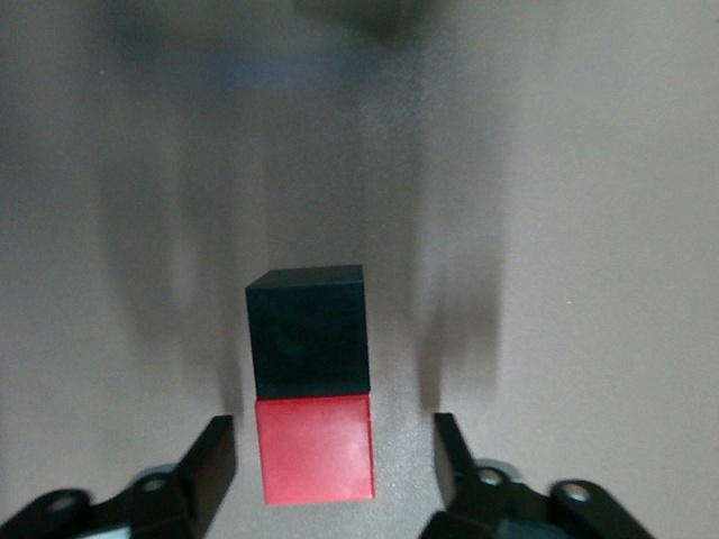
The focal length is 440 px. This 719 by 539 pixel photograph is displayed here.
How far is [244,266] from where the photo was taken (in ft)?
0.520

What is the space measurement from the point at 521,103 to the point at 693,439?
145mm

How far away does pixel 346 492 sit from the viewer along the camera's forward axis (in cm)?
12.7

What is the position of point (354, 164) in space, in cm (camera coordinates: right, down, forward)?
(-0.3, -3.9, 15.9)

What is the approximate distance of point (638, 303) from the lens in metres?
0.164

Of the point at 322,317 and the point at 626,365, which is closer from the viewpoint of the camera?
the point at 322,317

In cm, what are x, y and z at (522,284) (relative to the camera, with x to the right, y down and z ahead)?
(6.0, 0.5, 16.3)

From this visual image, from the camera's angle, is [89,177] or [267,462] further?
[89,177]

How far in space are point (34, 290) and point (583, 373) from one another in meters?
0.207

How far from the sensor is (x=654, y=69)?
157mm

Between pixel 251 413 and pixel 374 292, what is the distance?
0.067m

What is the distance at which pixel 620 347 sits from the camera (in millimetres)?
165

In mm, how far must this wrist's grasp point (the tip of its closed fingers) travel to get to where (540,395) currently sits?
80

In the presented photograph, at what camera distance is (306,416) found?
0.124 m

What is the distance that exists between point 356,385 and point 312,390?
1.3cm

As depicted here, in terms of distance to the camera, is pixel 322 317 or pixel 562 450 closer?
pixel 322 317

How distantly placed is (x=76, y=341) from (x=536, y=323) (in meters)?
0.171

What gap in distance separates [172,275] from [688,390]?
20.2 centimetres

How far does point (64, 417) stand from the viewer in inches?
6.36

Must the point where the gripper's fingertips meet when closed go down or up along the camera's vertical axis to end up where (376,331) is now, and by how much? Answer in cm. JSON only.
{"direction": "up", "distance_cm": 3.7}

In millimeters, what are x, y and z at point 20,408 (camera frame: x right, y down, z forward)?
(-128, 51, 161)

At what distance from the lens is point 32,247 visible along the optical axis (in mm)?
155

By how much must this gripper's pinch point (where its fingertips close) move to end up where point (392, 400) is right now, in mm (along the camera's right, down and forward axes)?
(22, -11, 1)

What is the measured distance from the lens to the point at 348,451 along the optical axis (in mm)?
125

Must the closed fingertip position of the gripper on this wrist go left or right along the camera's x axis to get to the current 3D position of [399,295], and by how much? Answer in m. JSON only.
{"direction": "right", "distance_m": 0.025}
